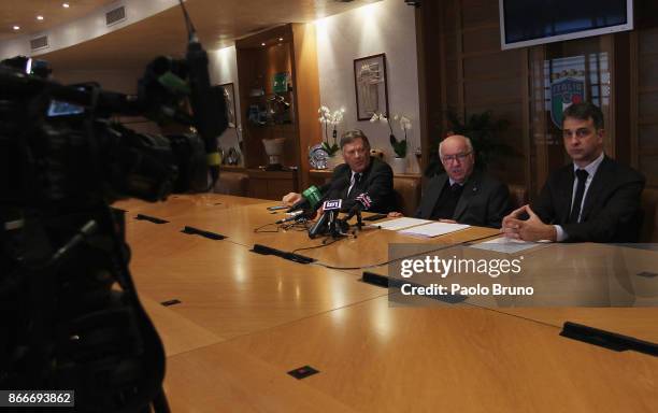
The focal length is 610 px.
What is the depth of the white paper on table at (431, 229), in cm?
280.7
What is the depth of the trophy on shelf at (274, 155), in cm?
692.6
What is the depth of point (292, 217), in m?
3.19
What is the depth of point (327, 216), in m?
2.79
